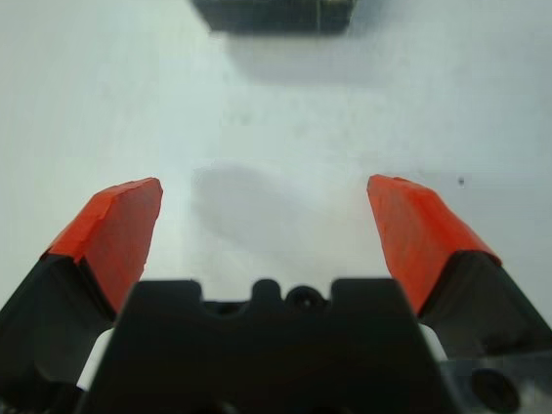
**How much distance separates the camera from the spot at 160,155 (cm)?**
13.8 cm.

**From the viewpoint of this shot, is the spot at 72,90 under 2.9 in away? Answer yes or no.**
No.

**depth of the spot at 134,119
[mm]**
139 mm.

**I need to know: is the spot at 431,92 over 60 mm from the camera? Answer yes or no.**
Yes.

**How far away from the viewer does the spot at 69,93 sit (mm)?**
142 mm.

